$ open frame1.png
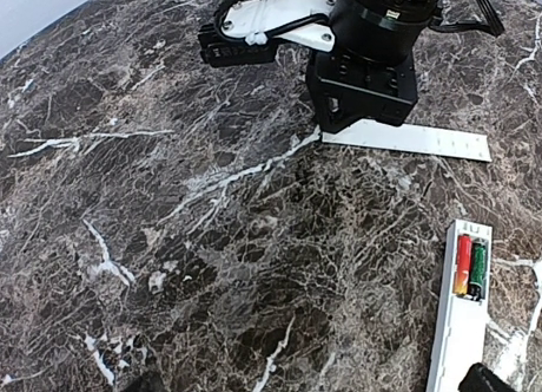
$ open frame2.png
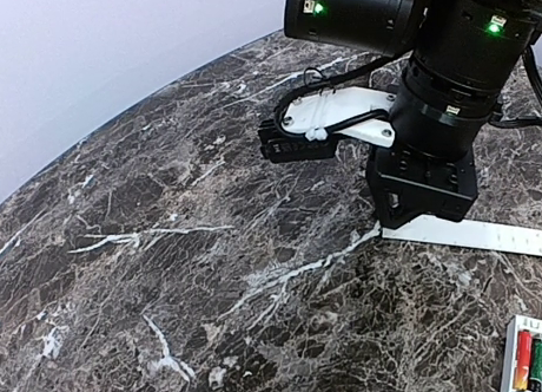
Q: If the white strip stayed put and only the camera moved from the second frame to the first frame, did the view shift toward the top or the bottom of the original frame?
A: the bottom
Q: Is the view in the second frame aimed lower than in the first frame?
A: no
